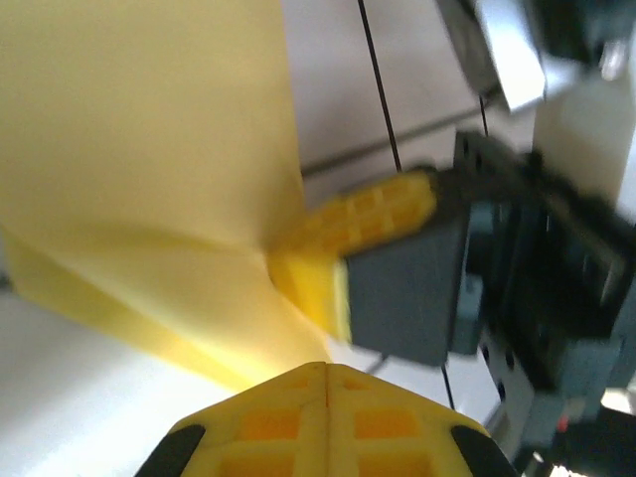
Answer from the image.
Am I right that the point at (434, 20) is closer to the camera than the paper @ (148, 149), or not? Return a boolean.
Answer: False
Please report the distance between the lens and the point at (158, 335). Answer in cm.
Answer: ~12.4 centimetres.
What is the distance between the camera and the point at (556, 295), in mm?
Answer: ~108 millimetres.
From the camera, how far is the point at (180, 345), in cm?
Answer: ~12.8 centimetres.
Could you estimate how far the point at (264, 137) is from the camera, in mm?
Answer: ~149 millimetres.
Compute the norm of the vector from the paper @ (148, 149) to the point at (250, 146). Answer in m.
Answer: ~0.037 metres.
